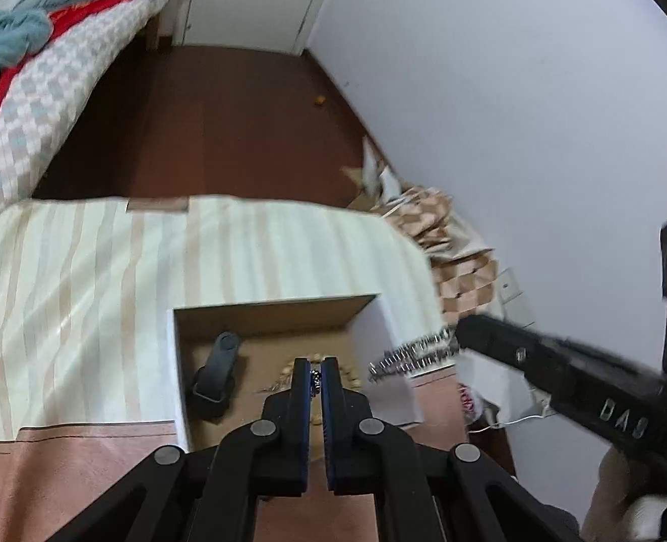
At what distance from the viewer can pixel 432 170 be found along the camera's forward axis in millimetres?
1033

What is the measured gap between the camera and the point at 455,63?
83.2 cm

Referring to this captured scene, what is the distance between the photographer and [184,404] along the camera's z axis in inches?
7.28

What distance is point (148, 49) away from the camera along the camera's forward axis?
1322mm

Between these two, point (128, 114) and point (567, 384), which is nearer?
point (567, 384)

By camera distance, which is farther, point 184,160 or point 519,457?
point 184,160

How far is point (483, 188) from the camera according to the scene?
0.85 m

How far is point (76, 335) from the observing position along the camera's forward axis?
191 mm

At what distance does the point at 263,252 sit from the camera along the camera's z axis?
0.33 m

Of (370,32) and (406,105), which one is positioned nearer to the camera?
(406,105)

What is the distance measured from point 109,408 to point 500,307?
2.980 ft

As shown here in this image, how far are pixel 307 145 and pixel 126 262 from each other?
1121 mm

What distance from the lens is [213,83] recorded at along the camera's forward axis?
4.210 feet

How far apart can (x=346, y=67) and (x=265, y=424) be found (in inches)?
70.61

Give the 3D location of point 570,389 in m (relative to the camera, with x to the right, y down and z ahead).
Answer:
(0.085, 0.040, 0.080)

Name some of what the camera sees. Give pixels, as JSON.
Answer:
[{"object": "silver link chain", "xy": [412, 358]}, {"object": "black band", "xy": [216, 372]}, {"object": "thin chain necklace", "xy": [316, 379]}]

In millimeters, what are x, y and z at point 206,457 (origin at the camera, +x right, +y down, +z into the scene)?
(-32, 48, 64)

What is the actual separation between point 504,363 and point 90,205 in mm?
407
